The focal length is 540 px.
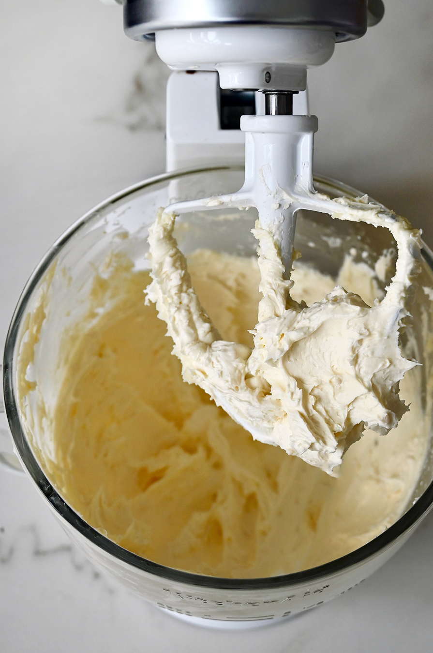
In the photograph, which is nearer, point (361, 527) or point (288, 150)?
point (288, 150)

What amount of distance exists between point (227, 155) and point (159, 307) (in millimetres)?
234

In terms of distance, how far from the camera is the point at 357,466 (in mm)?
611

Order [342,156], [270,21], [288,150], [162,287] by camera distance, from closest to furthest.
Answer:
1. [270,21]
2. [288,150]
3. [162,287]
4. [342,156]

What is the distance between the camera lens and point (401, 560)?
60 centimetres

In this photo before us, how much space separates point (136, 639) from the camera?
22.5 inches

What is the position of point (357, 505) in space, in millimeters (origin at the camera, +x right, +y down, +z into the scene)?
(152, 192, 585)

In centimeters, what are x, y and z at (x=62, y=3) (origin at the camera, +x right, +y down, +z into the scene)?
(-22, -46, 78)

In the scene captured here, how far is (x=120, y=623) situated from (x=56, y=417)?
229mm

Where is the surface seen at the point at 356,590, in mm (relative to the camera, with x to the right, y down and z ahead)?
(151, 283, 583)

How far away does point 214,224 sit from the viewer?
69cm

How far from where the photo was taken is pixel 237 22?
0.92ft

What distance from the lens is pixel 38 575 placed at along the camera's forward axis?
0.60m

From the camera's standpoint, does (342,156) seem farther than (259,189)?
Yes

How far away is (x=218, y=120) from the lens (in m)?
0.61

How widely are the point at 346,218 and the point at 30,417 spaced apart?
0.36m

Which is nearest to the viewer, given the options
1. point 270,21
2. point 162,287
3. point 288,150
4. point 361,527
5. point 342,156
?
point 270,21

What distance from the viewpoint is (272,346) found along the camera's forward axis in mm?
395

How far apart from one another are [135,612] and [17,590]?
13cm

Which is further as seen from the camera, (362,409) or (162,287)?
(162,287)

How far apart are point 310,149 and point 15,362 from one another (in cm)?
33

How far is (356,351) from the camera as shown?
0.37m

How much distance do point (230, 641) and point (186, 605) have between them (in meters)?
0.15
